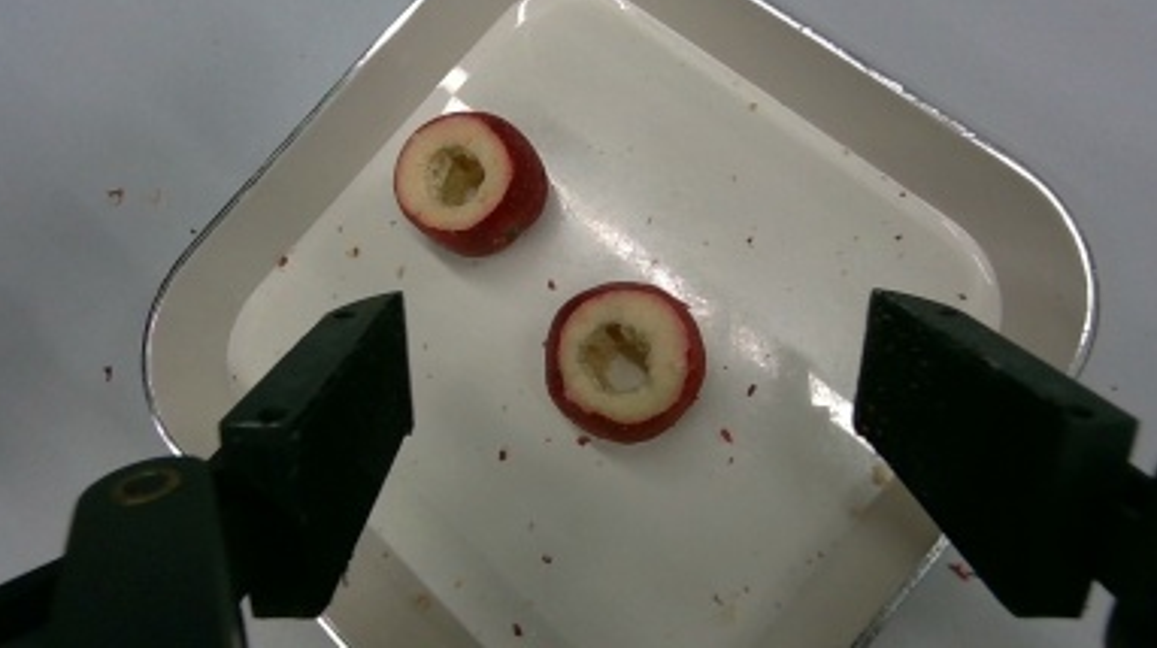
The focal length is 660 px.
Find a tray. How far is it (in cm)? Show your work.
Location: (770, 186)
Edges: (307, 119), (910, 577)
Apparent span = sqrt((910 - 307)**2 + (577 - 119)**2) = 757 px
True span ~ 15.0 cm
Depth = focal length * true span / apparent span = 660 * 15.0 / 757 = 13.1 cm
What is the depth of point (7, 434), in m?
0.164
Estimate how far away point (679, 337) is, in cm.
12.0
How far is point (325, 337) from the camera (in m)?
0.083
